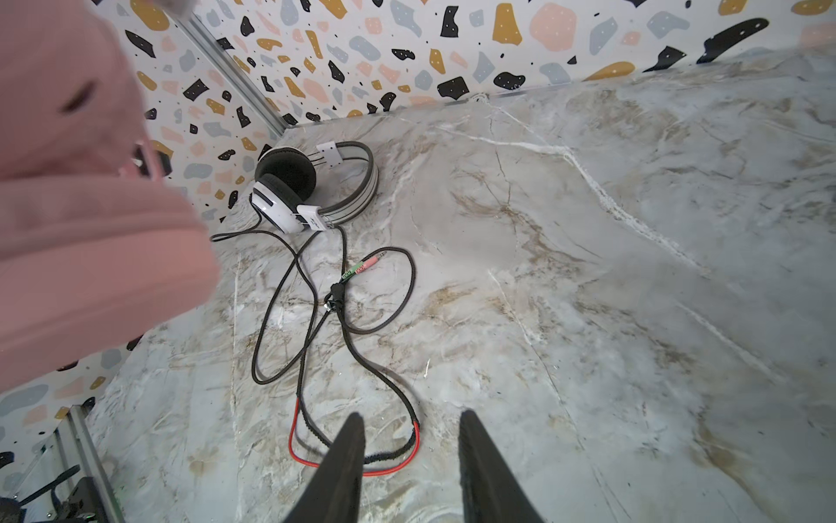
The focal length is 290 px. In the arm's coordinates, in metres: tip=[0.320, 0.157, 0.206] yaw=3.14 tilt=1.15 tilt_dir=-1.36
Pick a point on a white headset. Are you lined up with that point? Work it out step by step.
White headset: at (290, 199)
Going straight down, the gripper lands at: (510, 463)
Error right in the picture ≈ -0.255 m
Error up in the picture ≈ 0.326 m
Picture right, in the arm's axes = (cos(yaw), sin(yaw)) = (cos(3.14), sin(3.14)) = (-1.000, 0.002)
Picture up, in the arm's axes = (-sin(yaw), cos(yaw)) = (-0.002, -1.000)
Move = error right × picture right + error up × picture up = -0.255 × (-1.000, 0.002) + 0.326 × (-0.002, -1.000) = (0.254, -0.327) m
New position = tip + move = (0.320, 0.157) + (0.254, -0.327) = (0.574, -0.170) m
Distance to move = √(0.254² + (-0.327)²) = 0.414 m
Lined up (within 0.02 m)? 0.414 ≥ 0.02, so no
